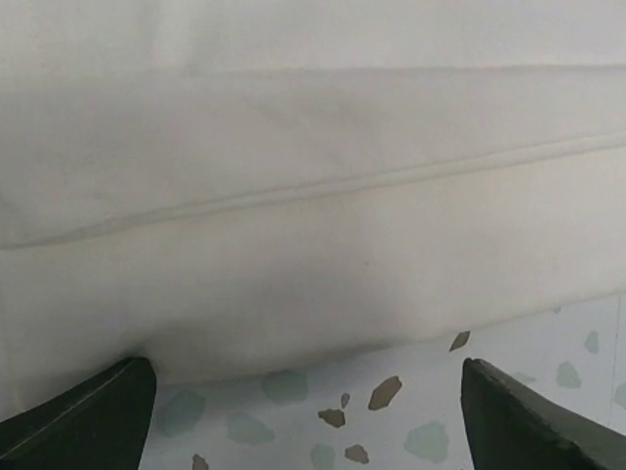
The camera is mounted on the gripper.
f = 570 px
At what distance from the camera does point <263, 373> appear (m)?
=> about 0.168 meters
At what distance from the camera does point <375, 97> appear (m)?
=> about 0.165 meters
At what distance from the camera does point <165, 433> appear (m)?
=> about 0.161 meters
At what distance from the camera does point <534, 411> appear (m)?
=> about 0.099 meters
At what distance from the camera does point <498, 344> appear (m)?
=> about 0.195 meters
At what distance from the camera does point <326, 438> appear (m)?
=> about 0.179 meters
